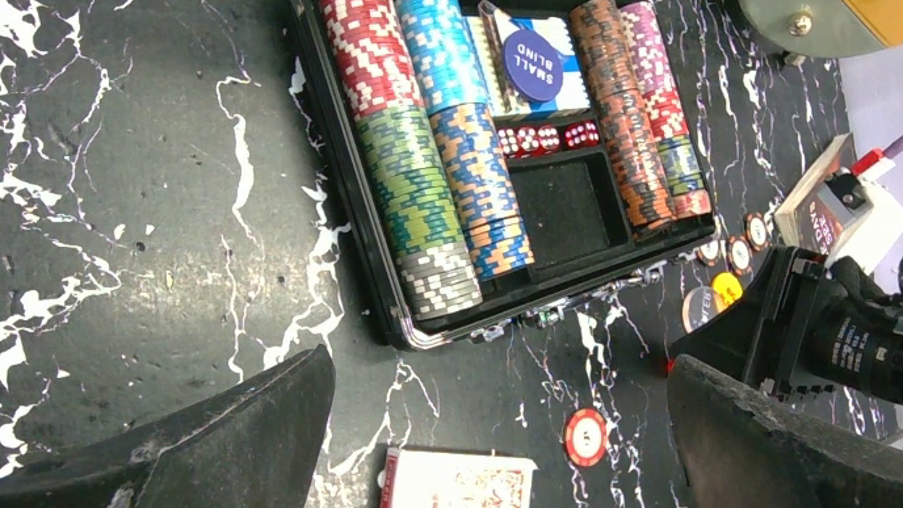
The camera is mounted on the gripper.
The lateral correction needed for the blue disc located at (x=534, y=64) is to the right.
Measured along the approach axis, the fingertips are short of the blue disc located at (x=534, y=64) by 26.2cm.
